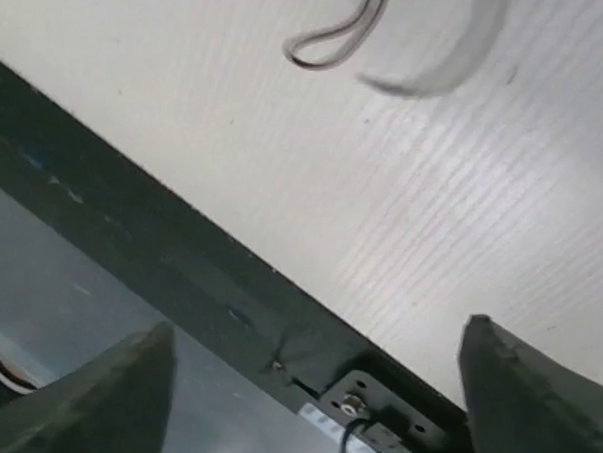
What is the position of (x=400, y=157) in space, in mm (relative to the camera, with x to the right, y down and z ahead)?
(37, -26, 242)

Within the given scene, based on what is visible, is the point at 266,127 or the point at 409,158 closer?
the point at 409,158

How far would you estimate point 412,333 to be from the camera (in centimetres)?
31.2

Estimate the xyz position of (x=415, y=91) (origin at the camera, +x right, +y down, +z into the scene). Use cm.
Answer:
(3.8, -4.6, 21.9)

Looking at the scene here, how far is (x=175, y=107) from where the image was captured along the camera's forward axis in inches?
11.44

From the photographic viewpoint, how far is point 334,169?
0.264 meters

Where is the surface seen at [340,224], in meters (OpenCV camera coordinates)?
(0.017, -0.001, 0.286)

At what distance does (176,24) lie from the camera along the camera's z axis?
25.7 cm

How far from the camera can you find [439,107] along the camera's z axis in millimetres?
218

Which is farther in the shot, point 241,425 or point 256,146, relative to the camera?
point 241,425

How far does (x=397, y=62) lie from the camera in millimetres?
216

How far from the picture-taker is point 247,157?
0.946 ft

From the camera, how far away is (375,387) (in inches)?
13.91

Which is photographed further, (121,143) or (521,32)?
(121,143)

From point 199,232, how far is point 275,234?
2.23 inches

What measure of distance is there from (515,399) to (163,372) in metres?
0.071

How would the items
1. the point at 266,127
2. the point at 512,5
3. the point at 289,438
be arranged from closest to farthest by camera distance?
the point at 512,5 < the point at 266,127 < the point at 289,438

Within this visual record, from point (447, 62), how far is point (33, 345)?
598 mm

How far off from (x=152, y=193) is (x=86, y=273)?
0.508ft

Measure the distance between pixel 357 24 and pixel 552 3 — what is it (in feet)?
0.206

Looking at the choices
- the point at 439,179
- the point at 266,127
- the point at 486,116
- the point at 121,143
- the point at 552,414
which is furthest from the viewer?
the point at 121,143

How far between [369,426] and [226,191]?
0.165 meters

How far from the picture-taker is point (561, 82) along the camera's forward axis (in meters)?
0.190
